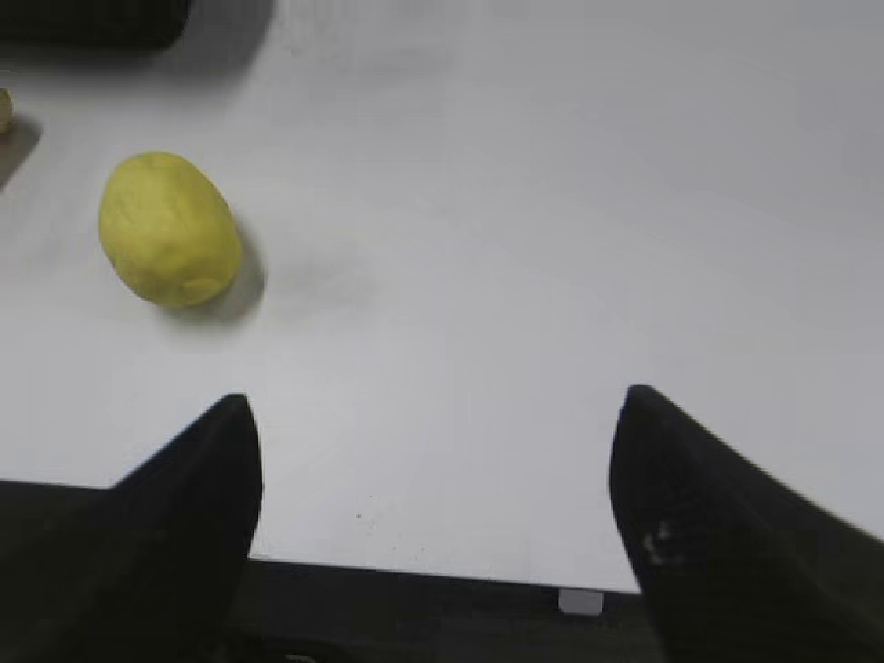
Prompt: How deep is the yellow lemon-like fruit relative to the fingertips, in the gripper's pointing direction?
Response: Around 8.0in forward.

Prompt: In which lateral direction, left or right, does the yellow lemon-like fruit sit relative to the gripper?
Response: left

